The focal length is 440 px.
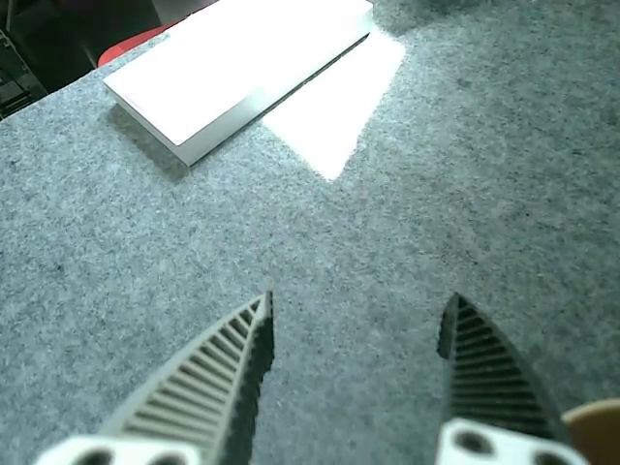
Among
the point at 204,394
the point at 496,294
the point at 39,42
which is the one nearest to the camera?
the point at 204,394

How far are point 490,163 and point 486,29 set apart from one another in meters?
0.13

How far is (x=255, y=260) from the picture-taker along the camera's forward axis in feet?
0.84

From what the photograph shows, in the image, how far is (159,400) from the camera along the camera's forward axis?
8.8 cm

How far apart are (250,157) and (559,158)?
19.6 cm

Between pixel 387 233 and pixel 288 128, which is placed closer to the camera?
pixel 387 233

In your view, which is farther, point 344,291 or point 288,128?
point 288,128

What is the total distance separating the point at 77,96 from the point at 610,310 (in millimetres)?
391

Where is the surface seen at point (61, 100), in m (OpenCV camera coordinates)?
(-0.198, -0.107, 0.353)

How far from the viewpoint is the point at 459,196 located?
262 millimetres

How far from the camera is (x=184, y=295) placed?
25.0 centimetres

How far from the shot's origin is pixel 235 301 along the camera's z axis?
24.5 cm

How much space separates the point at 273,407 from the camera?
0.699 ft

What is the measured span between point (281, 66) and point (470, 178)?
152mm

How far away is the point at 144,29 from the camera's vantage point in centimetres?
101.5

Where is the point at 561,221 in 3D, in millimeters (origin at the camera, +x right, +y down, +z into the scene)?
(142, -7, 246)

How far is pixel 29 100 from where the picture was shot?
1.28 m

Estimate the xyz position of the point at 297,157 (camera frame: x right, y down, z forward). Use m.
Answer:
(-0.007, -0.051, 0.293)

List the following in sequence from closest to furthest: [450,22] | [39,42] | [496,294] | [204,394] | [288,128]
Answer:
[204,394], [496,294], [288,128], [450,22], [39,42]

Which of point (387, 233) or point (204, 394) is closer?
point (204, 394)

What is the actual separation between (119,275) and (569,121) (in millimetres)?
298

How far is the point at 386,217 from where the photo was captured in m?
0.26

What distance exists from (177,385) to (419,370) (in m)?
0.15
